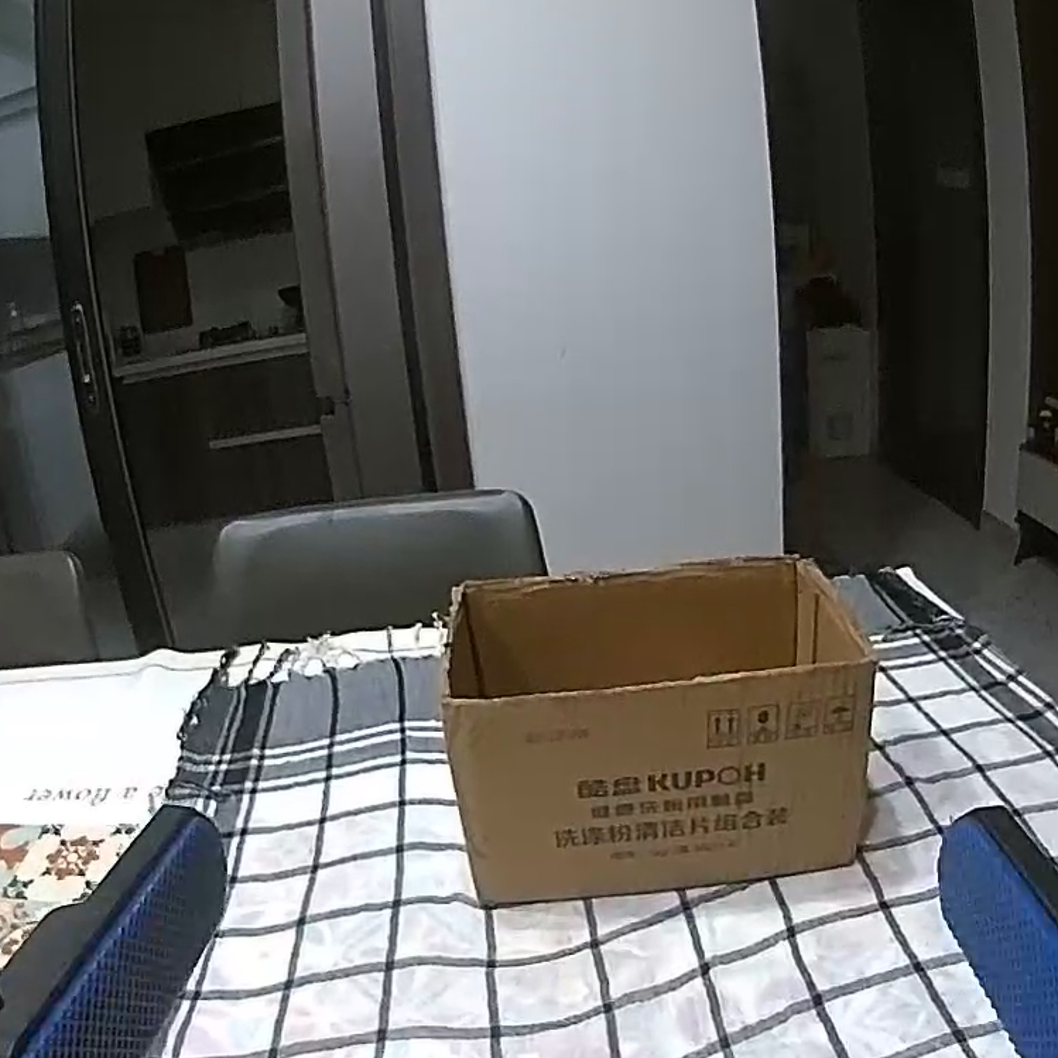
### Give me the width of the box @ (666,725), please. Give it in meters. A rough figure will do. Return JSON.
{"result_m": 0.23}

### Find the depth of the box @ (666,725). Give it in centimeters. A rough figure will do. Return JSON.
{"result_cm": 44}

